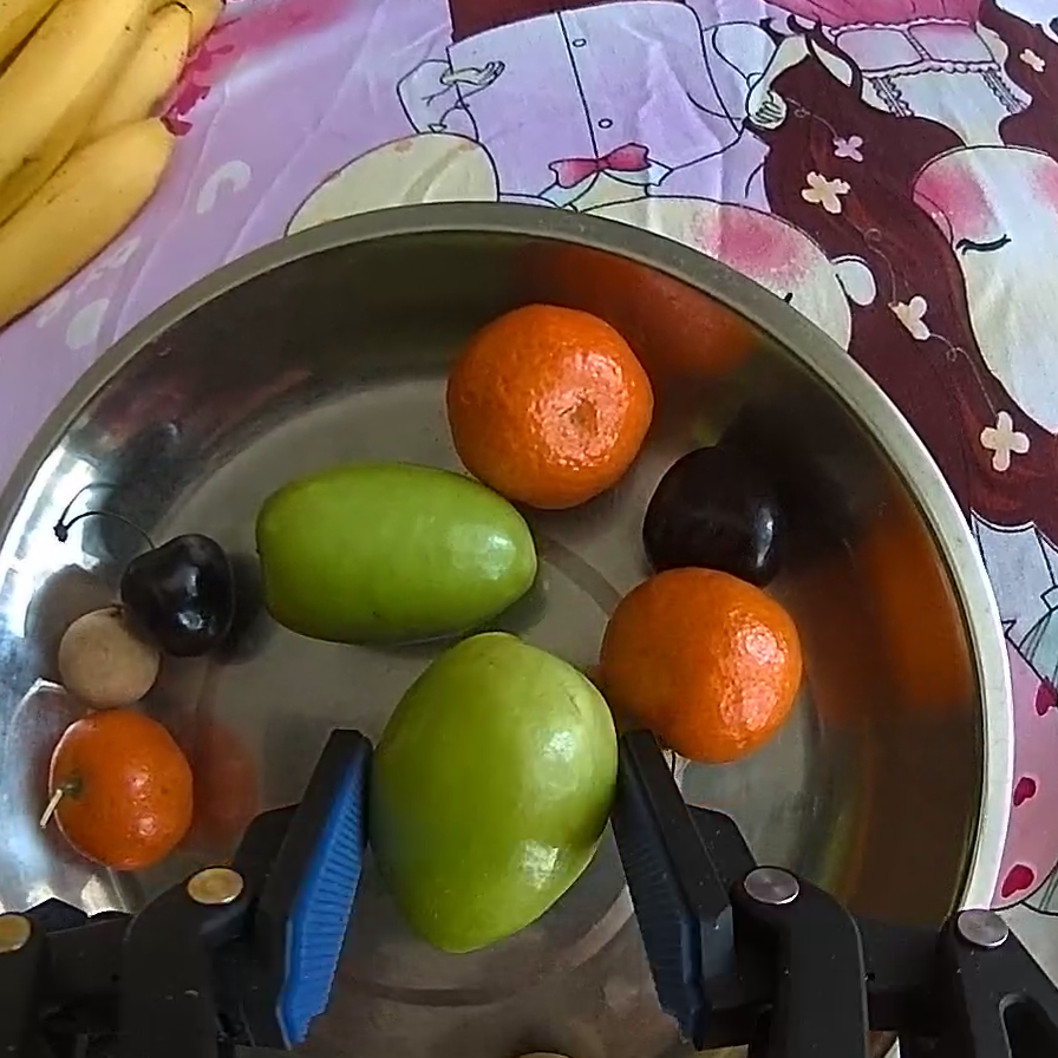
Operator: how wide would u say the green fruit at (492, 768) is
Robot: ~0.037 m
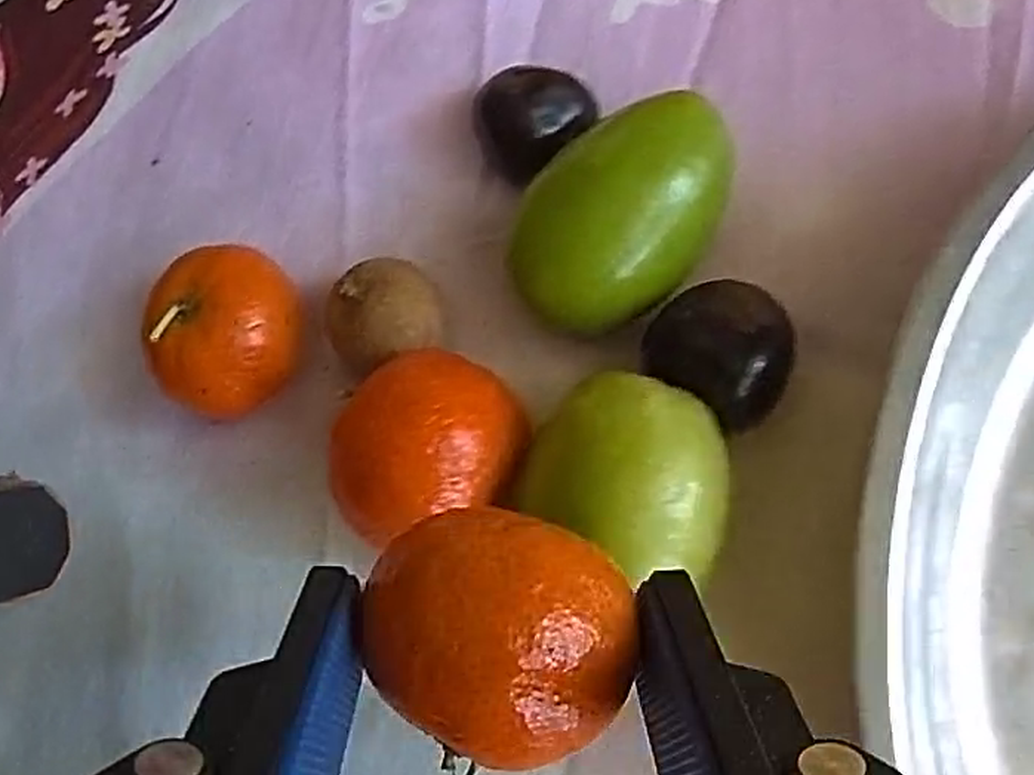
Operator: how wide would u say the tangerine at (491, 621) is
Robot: ~0.035 m
